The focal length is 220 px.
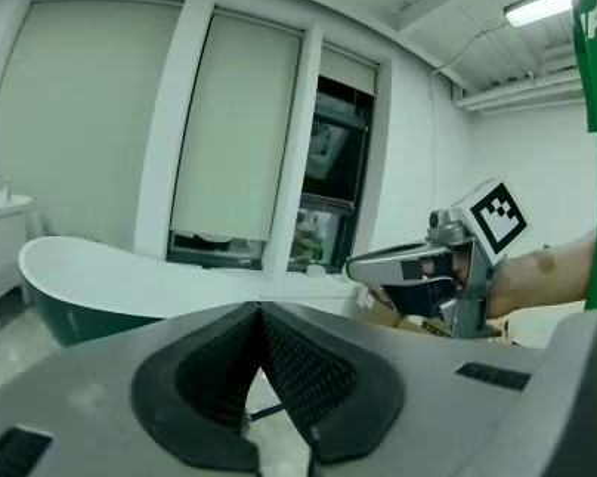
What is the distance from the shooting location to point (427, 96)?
6.283 ft

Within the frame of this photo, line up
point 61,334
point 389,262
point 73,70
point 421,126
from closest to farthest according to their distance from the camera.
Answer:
1. point 389,262
2. point 61,334
3. point 73,70
4. point 421,126

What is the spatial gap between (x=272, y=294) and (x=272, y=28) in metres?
2.18

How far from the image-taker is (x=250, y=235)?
5.624 ft

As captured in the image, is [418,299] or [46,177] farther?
[46,177]

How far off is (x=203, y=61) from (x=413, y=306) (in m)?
1.86

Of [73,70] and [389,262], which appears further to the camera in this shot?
[73,70]

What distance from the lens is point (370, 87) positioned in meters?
1.84

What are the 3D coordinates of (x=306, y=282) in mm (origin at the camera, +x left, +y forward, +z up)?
(-73, 1946, -379)

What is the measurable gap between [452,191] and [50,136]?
377.9 cm

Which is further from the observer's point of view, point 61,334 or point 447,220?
point 61,334

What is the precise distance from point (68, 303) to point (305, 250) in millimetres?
1808

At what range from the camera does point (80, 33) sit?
0.71 metres

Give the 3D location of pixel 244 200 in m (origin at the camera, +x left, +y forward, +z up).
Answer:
(0.402, 1.622, 0.285)

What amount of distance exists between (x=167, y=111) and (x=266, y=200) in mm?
966

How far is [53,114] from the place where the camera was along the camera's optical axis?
33.09 inches

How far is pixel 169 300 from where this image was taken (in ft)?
4.05

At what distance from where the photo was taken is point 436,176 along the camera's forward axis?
7.027ft

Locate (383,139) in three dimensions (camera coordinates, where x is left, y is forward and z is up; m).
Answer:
(-0.781, 1.841, 0.843)

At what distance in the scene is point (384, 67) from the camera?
173.2 cm

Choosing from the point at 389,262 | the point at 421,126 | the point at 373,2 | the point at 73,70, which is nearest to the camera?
the point at 389,262

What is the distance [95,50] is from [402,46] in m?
2.72

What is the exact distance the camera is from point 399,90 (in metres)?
1.75
